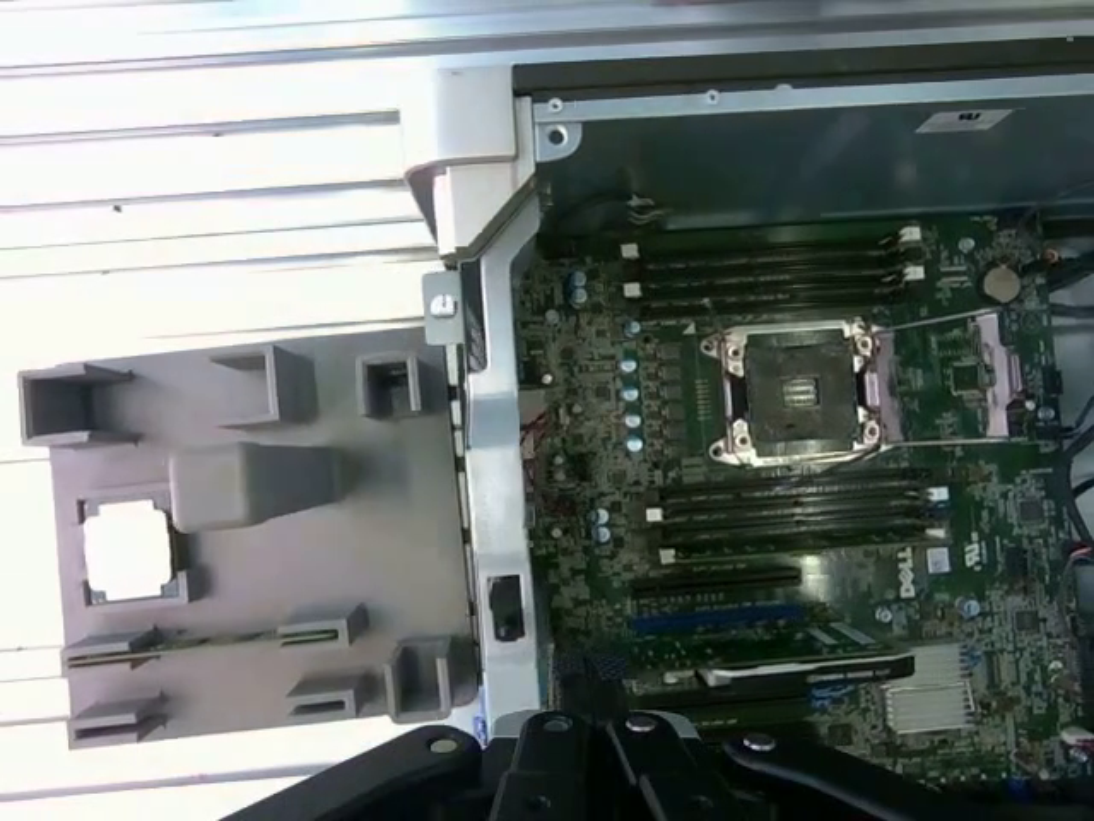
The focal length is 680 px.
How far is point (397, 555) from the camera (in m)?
0.366
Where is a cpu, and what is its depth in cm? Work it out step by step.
Position in the image: (132, 549)
Endpoints: (123, 501), (131, 598)
Span in the image = sqrt((131 - 123)**2 + (598 - 501)**2) = 97 px
Physical span ~ 5.1 cm
Depth = focal length * physical span / span in the image = 680 * 5.1 / 97 = 35.8 cm
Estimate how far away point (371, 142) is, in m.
0.383
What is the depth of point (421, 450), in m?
0.370
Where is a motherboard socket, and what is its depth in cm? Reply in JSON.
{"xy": [794, 394], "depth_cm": 35.9}
